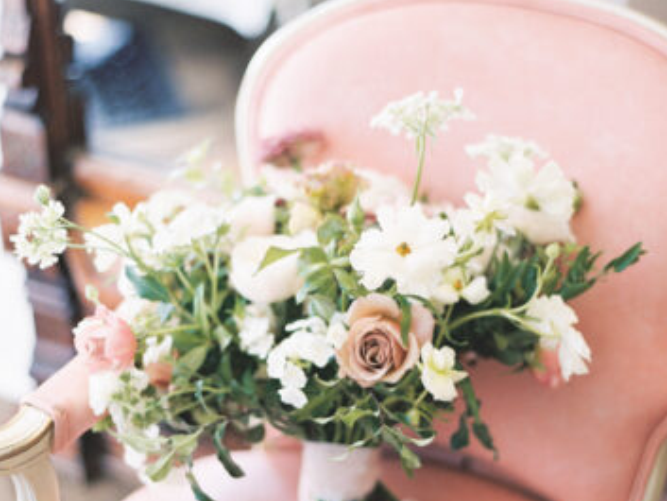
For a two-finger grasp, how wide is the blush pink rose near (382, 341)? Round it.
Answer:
Close to 7 cm.
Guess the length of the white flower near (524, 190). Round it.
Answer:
Roughly 9 cm.
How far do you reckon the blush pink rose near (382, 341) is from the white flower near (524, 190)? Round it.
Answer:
Close to 17 cm.
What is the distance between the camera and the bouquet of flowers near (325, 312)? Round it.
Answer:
It's roughly 92 cm from the lens.
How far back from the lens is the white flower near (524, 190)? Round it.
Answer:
I'd say 98 cm.
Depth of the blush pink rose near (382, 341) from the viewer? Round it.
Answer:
Looks like 89 cm.
